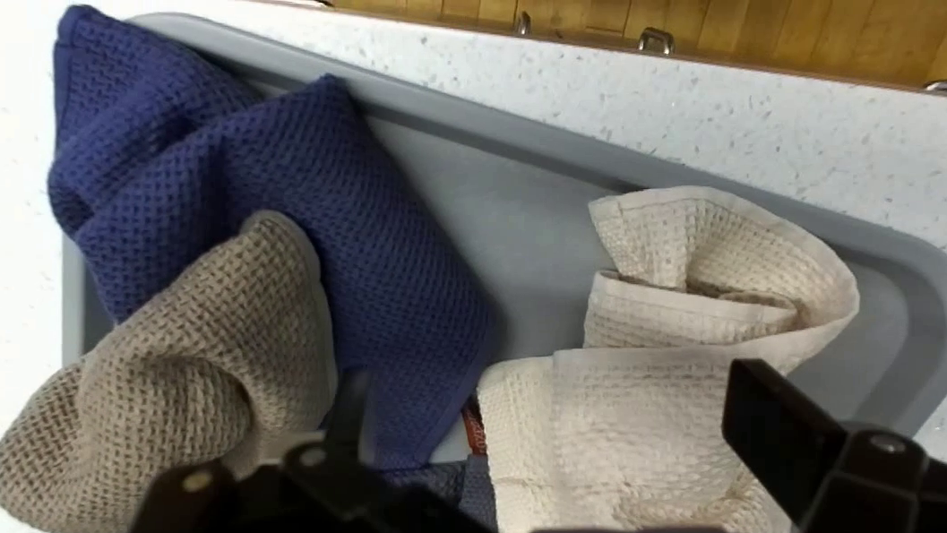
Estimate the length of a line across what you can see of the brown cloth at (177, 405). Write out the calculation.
Actual size ≈ 15.7 cm
Endpoints: (30, 524), (322, 290)
Size in the image = √((322 − 30)² + (524 − 290)²) = 374 px
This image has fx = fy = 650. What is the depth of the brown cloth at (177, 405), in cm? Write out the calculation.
Distance = focal length × actual size ÷ size in the image = 650 × 15.7 ÷ 374 = 27.3 cm
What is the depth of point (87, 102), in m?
0.272
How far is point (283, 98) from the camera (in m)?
0.236
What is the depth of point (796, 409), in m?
0.129
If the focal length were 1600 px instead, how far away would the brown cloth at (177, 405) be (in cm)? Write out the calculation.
Distance = focal length × actual size ÷ size in the image = 1600 × 15.7 ÷ 374 = 67.2 cm
